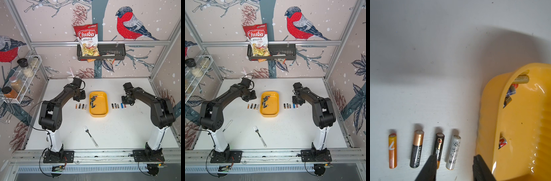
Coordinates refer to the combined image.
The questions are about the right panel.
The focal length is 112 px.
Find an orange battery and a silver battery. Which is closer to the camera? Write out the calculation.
Orange battery: at (392, 150), depth ≈ 15.2 cm
Silver battery: at (453, 152), depth ≈ 17.2 cm
Comparison: 15.2 < 17.2
Answer: orange battery
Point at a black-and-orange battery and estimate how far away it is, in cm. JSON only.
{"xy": [439, 146], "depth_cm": 16.5}
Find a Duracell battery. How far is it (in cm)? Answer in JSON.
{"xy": [417, 150], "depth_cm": 15.7}
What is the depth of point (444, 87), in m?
0.170
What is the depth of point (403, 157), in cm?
16.6
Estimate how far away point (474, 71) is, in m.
0.179
